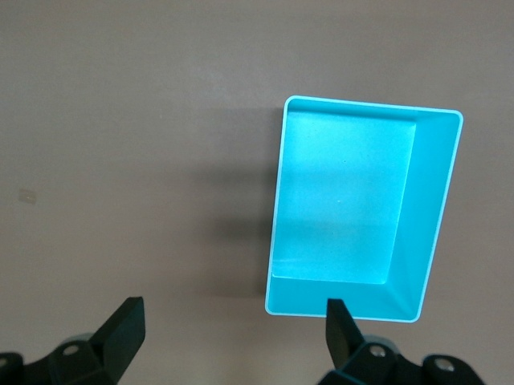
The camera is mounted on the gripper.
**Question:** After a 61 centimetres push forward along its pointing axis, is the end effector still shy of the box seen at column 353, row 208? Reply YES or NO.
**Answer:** NO

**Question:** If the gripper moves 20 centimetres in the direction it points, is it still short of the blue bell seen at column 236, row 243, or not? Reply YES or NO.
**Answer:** blue bell not visible

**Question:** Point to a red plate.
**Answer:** not in this picture

